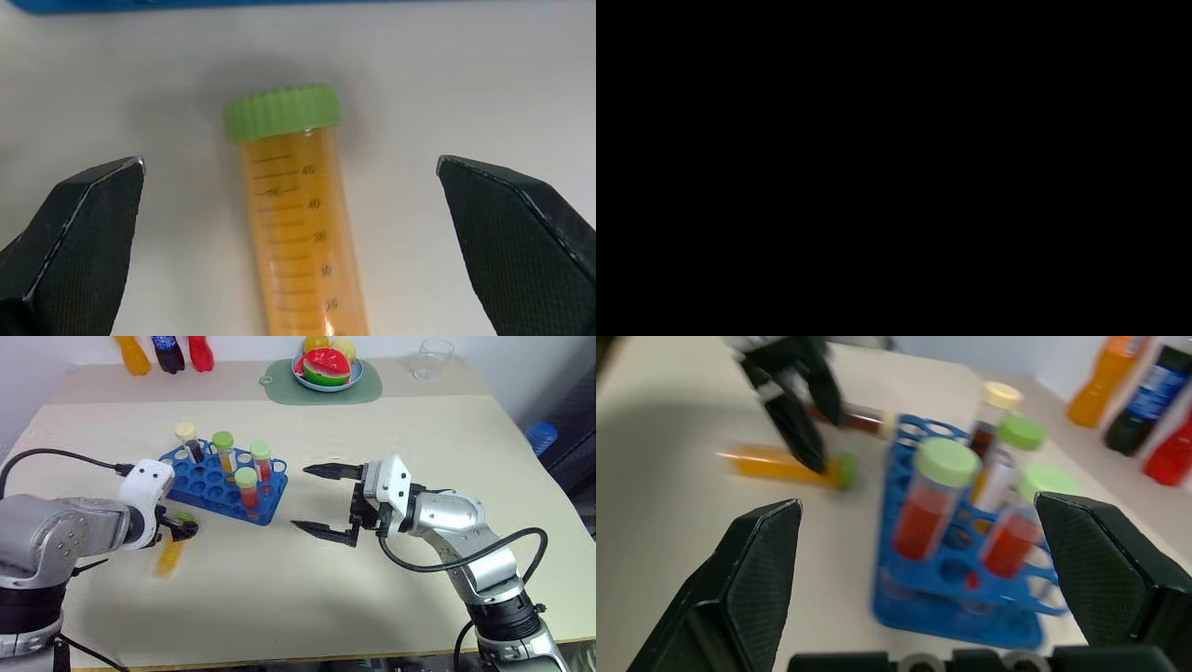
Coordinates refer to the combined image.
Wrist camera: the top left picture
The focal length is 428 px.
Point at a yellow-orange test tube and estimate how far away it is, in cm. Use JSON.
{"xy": [297, 246], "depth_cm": 11.9}
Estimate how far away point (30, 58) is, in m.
0.145
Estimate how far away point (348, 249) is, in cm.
12.1
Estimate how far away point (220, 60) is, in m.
0.140
